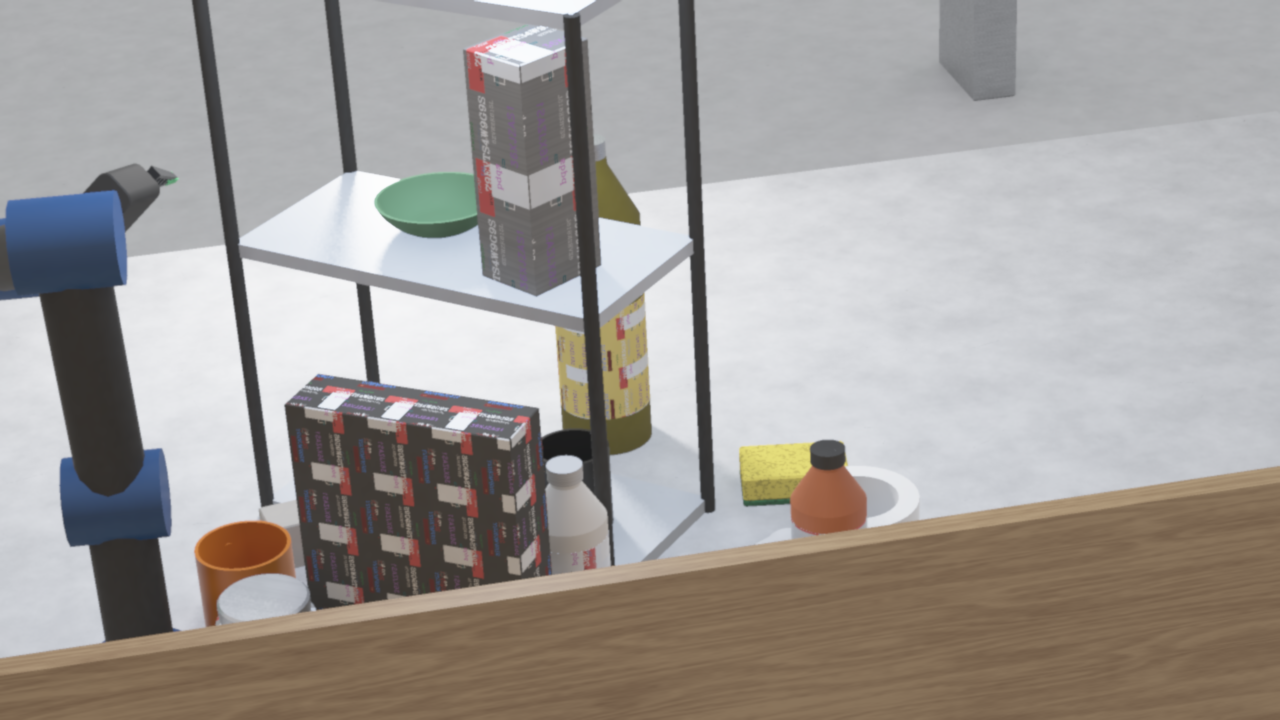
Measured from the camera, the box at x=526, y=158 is 2.09 metres away.
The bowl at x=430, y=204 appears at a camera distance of 2.31 metres.
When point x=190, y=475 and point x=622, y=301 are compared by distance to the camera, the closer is point x=622, y=301.
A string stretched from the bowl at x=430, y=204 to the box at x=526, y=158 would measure 0.25 metres.
